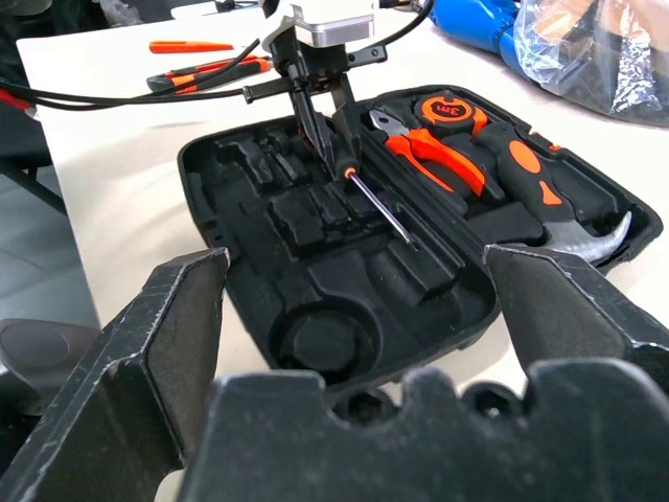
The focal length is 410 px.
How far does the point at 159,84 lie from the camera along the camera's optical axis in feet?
1.40

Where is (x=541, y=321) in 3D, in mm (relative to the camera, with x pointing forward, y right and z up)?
(77, 39, -14)

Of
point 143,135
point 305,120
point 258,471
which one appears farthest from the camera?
point 143,135

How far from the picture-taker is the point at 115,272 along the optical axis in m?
0.26

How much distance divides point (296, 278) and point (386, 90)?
0.29 metres

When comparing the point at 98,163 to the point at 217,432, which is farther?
the point at 98,163

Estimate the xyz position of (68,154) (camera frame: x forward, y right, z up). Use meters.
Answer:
(0.350, -0.226, 0.081)

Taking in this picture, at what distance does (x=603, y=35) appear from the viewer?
15.93 inches

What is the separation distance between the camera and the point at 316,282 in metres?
0.23

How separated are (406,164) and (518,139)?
9.9 centimetres

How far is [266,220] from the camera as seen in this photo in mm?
278

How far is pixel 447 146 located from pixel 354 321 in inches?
6.97

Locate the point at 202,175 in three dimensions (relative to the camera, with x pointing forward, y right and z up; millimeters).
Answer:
(301, -94, 54)

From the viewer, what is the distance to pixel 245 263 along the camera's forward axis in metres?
0.24

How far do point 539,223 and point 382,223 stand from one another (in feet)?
0.34

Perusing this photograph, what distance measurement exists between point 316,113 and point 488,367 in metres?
0.21

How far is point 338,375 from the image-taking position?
200 millimetres

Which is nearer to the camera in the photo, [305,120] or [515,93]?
[305,120]

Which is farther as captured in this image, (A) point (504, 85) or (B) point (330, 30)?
(A) point (504, 85)

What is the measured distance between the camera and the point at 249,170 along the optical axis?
311mm

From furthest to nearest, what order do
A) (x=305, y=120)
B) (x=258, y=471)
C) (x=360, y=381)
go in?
(x=305, y=120) → (x=360, y=381) → (x=258, y=471)

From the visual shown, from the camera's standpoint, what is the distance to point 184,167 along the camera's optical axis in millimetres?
298

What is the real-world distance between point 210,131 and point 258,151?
0.08m
